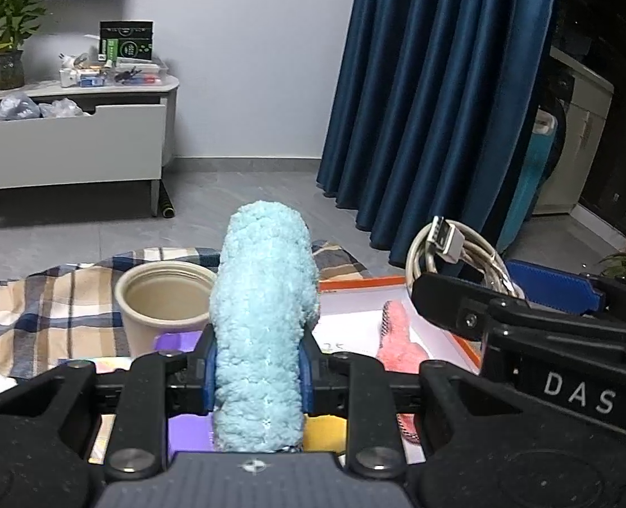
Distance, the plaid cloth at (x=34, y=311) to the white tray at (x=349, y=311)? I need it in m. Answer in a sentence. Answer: From the plaid cloth at (x=34, y=311) to the white tray at (x=349, y=311) it is 0.358 meters.
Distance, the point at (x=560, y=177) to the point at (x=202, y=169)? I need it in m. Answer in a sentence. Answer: From the point at (x=560, y=177) to the point at (x=202, y=169) it is 1.949 meters.
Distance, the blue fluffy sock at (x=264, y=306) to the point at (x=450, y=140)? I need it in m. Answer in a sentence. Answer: From the blue fluffy sock at (x=264, y=306) to the point at (x=450, y=140) it is 1.097 meters.
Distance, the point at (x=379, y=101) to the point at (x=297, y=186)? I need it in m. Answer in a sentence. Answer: From the point at (x=379, y=101) to the point at (x=297, y=186) it is 0.541 meters.
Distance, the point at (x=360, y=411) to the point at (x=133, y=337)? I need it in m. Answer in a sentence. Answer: From the point at (x=360, y=411) to the point at (x=133, y=337) it is 0.262 meters.
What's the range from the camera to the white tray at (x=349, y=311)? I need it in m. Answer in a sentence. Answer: The white tray at (x=349, y=311) has a depth from the camera of 0.490 meters.
